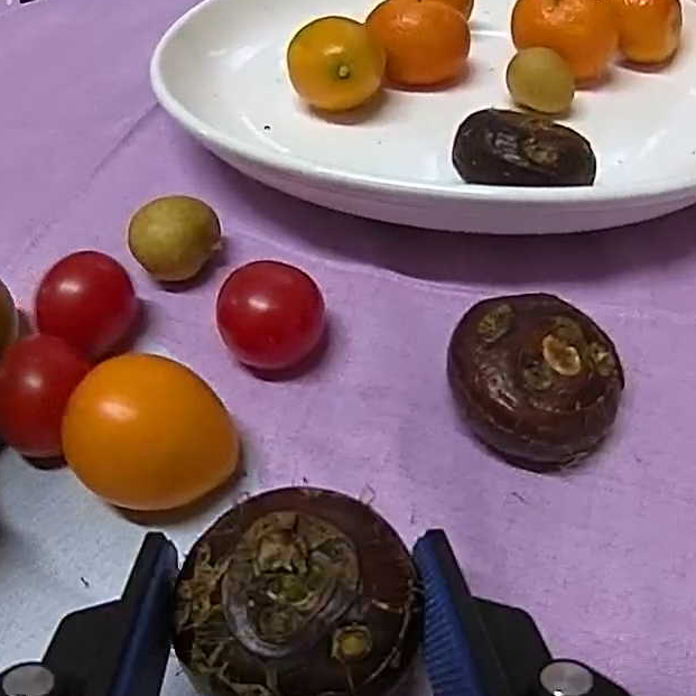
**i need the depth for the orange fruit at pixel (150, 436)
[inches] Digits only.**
5.6

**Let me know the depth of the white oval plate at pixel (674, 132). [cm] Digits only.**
22.7

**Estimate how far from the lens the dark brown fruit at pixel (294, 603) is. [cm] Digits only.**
10.2

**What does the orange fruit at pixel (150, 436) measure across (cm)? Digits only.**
3.5

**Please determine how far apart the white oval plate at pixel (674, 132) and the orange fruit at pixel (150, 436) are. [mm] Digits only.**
223

